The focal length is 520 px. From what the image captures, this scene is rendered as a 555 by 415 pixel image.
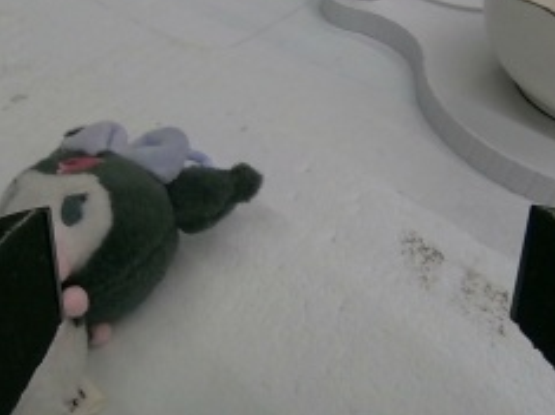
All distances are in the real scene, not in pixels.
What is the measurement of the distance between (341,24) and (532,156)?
15.3 cm

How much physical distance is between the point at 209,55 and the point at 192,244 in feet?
0.47

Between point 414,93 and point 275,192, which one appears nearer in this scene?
point 275,192

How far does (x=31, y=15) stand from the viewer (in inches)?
13.04

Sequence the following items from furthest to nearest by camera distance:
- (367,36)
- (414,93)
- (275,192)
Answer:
(367,36) > (414,93) > (275,192)

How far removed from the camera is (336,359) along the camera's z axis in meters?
0.18

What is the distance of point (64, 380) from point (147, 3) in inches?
10.97

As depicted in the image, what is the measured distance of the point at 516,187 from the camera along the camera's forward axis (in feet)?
0.80

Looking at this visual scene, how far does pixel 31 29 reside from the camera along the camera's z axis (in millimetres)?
319

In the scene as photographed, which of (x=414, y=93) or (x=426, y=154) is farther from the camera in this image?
(x=414, y=93)

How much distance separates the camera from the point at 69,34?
0.32 m

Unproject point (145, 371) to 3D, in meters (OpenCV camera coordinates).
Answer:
(-0.046, 0.057, 0.174)

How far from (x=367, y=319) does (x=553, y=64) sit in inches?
5.34

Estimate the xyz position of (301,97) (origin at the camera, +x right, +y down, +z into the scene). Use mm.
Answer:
(12, -60, 286)

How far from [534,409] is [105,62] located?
27.0cm

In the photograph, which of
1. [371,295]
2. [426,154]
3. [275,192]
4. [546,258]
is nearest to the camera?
[546,258]

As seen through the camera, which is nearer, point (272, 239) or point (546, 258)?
point (546, 258)

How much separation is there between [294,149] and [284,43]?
99mm

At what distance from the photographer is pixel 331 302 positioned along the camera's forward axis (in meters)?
0.20

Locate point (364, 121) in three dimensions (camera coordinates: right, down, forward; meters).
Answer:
(0.045, -0.045, 0.274)

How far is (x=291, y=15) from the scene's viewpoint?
1.136 ft

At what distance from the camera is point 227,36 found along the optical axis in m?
0.32

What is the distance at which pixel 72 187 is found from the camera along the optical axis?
6.21 inches
